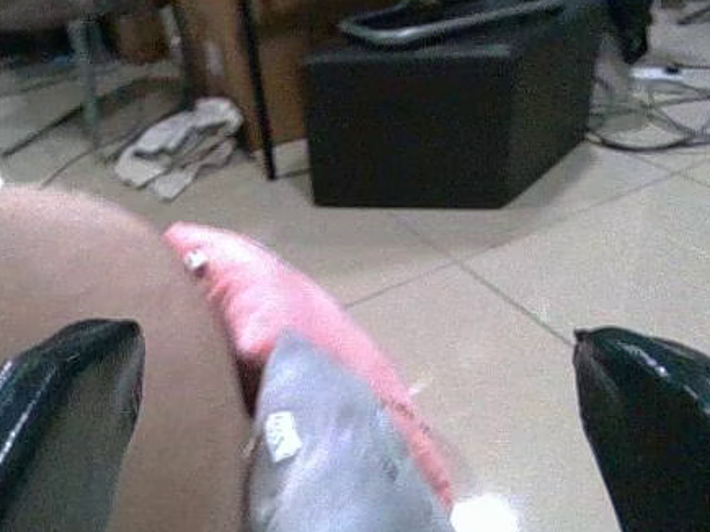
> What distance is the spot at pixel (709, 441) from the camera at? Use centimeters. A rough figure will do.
approx. 7 centimetres
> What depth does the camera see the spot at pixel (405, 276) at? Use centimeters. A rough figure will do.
approx. 110 centimetres
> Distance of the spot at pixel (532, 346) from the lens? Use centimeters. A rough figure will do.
approx. 94 centimetres
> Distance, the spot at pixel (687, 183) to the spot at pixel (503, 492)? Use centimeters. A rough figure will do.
approx. 80 centimetres
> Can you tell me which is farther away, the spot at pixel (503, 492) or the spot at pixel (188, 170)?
the spot at pixel (188, 170)
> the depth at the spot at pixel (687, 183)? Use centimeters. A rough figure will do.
approx. 128 centimetres
